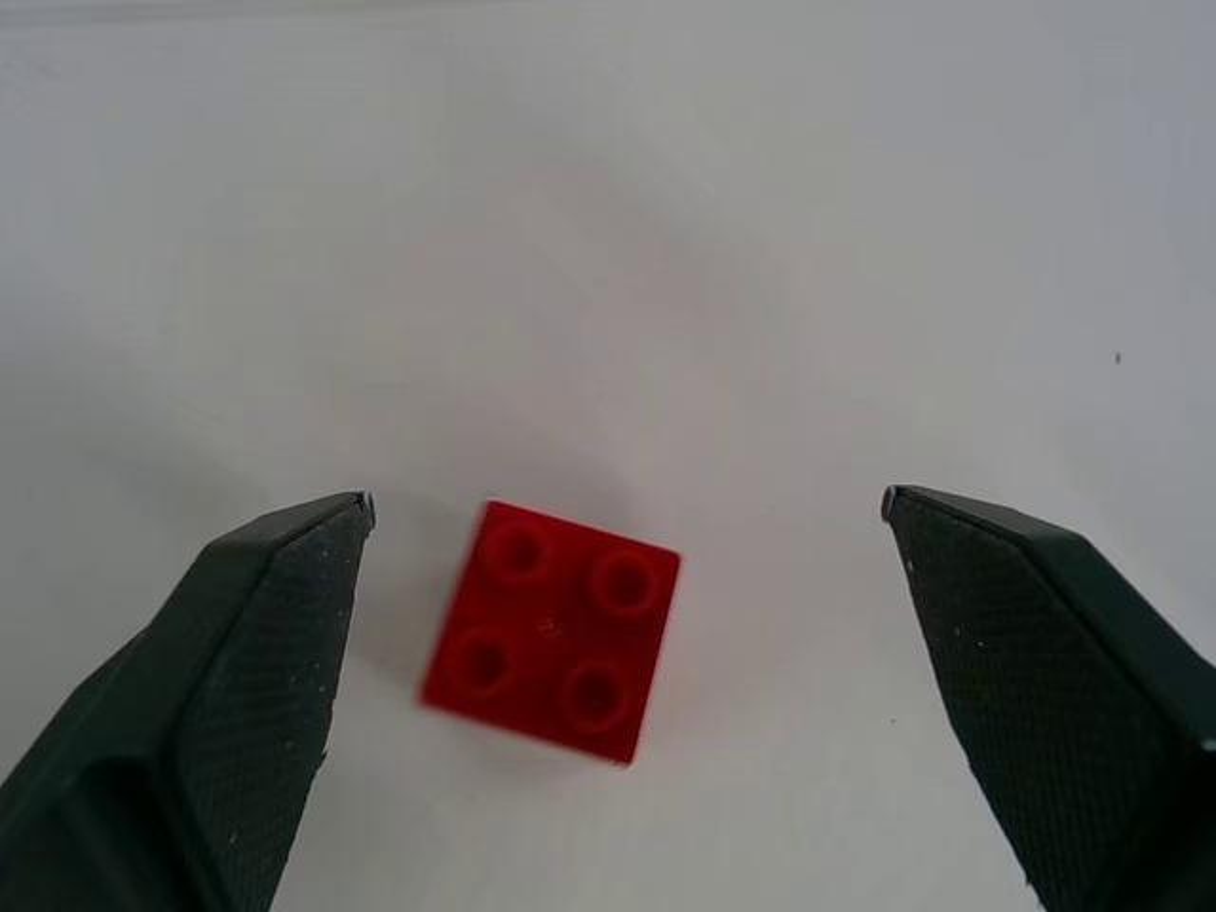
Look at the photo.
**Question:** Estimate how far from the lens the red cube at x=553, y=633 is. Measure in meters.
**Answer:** About 0.111 meters.

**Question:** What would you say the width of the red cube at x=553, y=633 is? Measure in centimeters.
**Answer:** About 3.2 centimeters.

